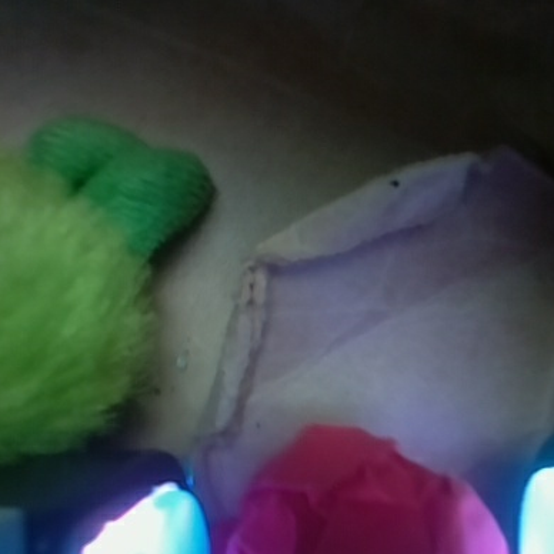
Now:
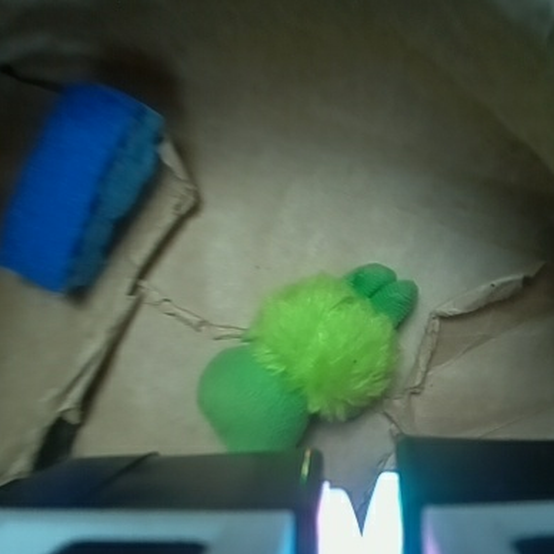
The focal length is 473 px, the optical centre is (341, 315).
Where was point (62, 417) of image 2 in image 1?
out of view
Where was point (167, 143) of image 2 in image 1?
out of view
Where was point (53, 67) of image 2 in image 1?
out of view
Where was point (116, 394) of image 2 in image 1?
out of view
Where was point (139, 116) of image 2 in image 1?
out of view
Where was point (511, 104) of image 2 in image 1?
out of view
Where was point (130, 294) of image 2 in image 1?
out of view
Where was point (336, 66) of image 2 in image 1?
out of view
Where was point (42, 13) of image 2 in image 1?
out of view
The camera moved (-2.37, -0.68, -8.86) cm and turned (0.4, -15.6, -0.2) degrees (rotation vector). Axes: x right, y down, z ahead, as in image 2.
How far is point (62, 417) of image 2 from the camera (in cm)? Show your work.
Same point in image 1: out of view, so can't triangulate
Estimated depth ≈ 15.7 cm
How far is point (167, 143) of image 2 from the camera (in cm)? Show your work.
Same point in image 1: out of view, so can't triangulate
Estimated depth ≈ 15.6 cm
